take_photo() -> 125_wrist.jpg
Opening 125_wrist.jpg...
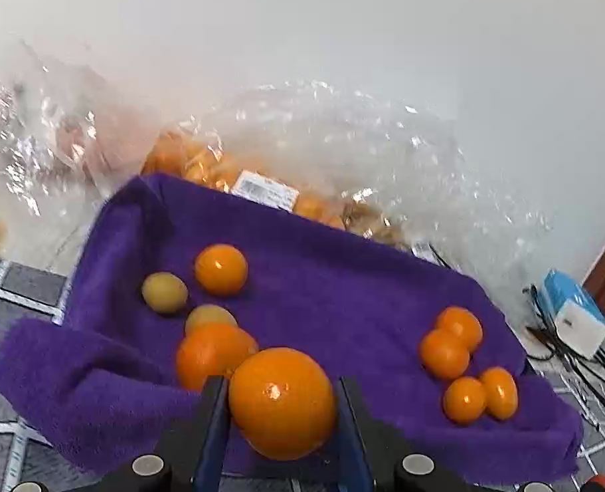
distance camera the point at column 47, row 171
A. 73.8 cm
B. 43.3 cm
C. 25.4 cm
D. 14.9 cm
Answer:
C.
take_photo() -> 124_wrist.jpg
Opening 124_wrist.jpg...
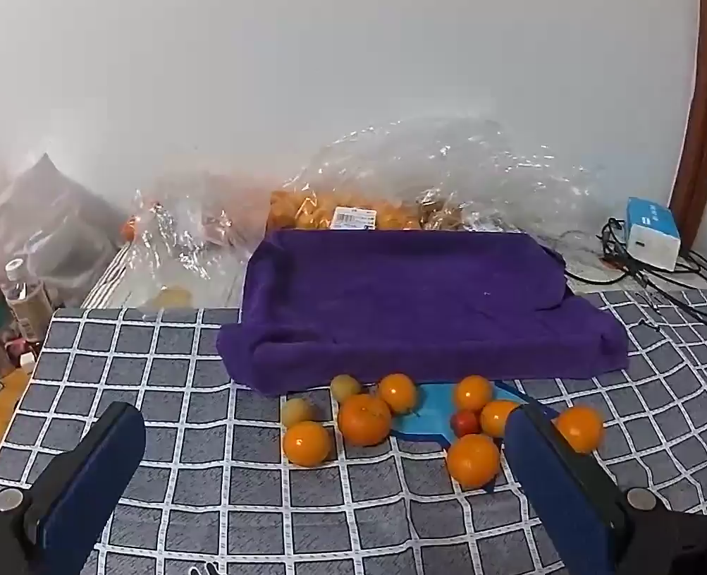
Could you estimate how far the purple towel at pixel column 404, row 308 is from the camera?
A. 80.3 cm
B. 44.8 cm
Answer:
B.
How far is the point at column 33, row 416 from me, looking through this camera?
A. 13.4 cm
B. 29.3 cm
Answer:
B.
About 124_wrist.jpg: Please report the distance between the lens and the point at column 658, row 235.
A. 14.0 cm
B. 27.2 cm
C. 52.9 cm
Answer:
C.
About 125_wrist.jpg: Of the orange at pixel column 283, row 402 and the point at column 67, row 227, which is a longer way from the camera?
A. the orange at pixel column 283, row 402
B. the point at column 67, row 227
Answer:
B.
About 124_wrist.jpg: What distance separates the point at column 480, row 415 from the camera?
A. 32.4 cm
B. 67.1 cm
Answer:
A.
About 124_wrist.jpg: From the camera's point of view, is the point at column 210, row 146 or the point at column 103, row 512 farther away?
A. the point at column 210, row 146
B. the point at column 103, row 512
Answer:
A.
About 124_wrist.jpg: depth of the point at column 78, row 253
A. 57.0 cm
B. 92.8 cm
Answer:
A.
